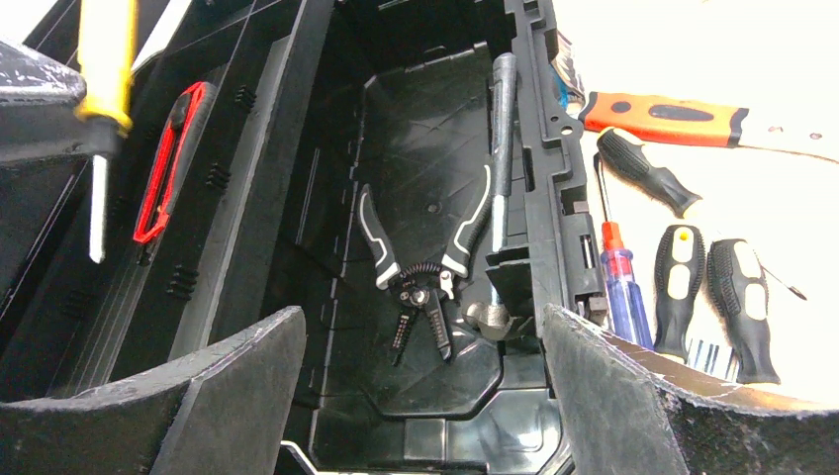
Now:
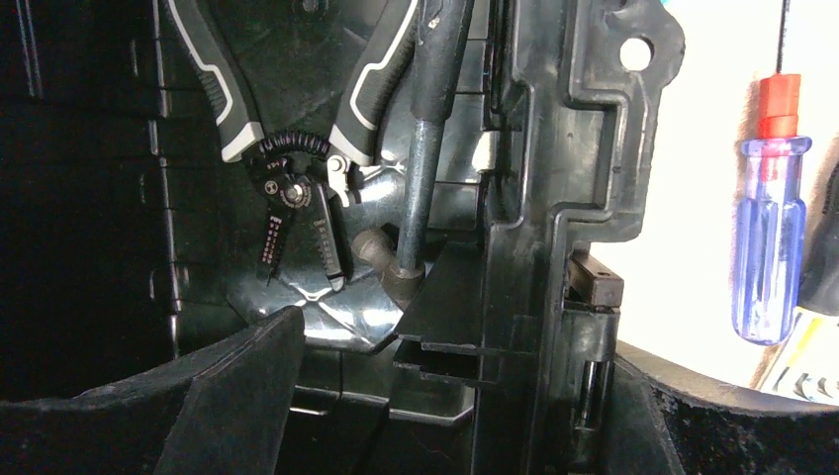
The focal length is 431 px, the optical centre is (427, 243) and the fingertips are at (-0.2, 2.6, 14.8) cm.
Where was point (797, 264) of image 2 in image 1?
[644, 320]
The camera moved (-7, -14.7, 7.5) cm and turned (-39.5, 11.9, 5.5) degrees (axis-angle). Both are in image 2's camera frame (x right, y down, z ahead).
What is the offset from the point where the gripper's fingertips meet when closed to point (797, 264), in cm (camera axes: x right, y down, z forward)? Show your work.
In image 1: (644, 320)
Lens distortion: small
With the camera's turn undone = (644, 320) rotated by (39.5, -11.9, -5.5) degrees = (551, -13)
Shift in y = -13 - 264 = -277 px
Pixels from centre = -13 - 243 = -256 px
Depth = (focal length × move down - pixels from centre × move ahead) / shift = (431 × (-14.7) - (-256) × 7.5) / (-277) = (-6335.7 - (-1920)) / (-277) = -4415.7 / (-277) = 15.9 cm
Right of the camera ≈ 13.9 cm
Down from the camera ≈ 0.8 cm
Offset = (right, down, depth) - fingertips = (13.9, 0.8, 15.9) - (-0.2, 2.6, 14.8) = (14.1, -1.8, 1.1) cm
If I closed now, would that point be between the fingertips? no
